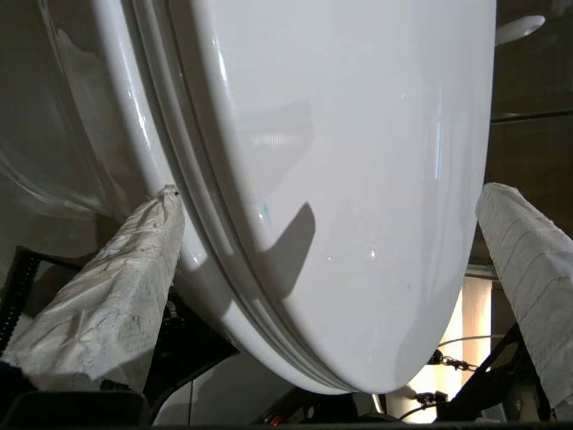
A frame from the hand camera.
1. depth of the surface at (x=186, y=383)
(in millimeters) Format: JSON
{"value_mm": 366}
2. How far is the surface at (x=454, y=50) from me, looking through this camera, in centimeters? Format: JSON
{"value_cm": 29.0}
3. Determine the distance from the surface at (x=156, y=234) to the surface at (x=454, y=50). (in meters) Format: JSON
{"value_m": 0.278}
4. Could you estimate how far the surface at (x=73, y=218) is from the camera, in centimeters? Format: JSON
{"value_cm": 52.2}
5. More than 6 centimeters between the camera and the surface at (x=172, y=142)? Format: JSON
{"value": true}
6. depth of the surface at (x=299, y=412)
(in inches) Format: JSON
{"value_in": 19.7}
